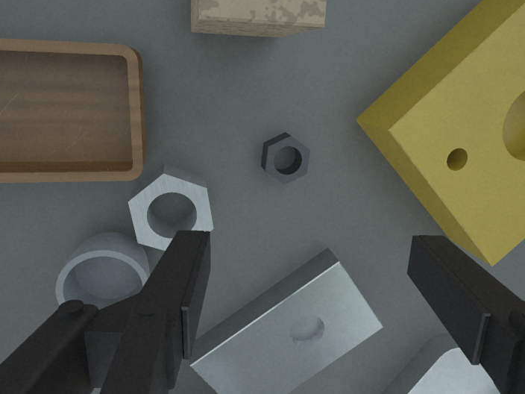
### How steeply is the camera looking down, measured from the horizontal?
~68 deg

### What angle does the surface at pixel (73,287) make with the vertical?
~5 deg

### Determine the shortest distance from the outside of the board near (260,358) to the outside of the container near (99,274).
~1.6 in

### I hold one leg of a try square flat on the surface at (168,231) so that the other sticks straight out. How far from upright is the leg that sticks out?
~90 deg

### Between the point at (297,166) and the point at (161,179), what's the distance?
~2.4 in

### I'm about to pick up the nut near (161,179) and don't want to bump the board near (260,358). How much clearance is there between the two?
~2.0 in

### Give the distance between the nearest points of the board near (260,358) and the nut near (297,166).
~1.8 in

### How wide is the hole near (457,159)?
~0.4 in

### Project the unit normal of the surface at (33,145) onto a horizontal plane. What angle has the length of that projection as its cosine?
~90 deg

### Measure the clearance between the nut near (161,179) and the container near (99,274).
~0.2 in

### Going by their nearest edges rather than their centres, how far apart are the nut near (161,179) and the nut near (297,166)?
~1.0 in

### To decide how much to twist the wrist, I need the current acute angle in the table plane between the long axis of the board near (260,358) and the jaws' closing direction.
~35 deg

